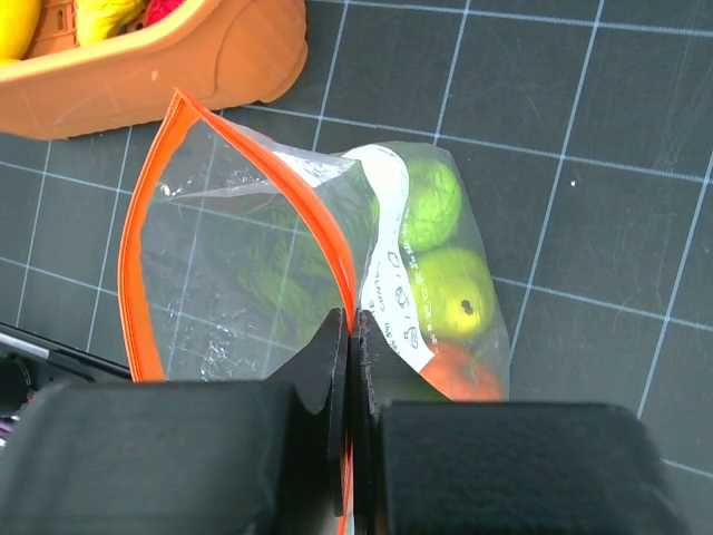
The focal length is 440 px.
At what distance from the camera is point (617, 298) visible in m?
0.343

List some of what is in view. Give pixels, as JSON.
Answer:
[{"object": "green fruits", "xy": [456, 294]}, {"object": "orange-red zipper", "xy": [348, 284]}, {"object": "white label", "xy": [390, 292]}]

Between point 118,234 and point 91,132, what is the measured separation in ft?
0.349

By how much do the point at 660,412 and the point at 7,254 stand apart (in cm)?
67.4

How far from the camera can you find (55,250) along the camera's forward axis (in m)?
0.482

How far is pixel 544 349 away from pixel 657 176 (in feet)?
0.528

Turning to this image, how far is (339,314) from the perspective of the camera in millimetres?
136

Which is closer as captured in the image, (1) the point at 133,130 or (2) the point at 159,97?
(2) the point at 159,97

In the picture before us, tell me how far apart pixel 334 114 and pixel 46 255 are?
0.363 m

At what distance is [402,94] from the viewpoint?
1.262ft

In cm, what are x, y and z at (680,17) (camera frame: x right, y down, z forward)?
(24.6, -19.1, 33.1)

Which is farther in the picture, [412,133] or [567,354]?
[412,133]

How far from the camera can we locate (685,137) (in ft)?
1.086

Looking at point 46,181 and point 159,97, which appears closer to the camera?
point 159,97

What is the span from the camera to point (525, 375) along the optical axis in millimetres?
361

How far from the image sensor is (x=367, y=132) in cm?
39.3

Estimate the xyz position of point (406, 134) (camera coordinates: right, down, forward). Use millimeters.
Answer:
(42, -117, 384)

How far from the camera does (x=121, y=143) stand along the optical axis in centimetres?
45.8
